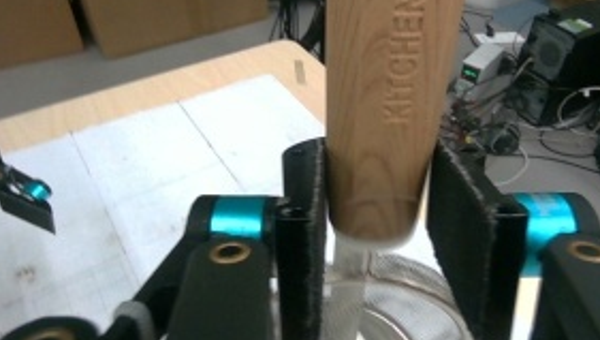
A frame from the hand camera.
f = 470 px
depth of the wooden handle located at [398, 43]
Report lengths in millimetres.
That's 77 mm.
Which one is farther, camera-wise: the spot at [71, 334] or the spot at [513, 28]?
The spot at [513, 28] is deeper.
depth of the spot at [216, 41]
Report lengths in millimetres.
Roughly 2018 mm from the viewpoint.
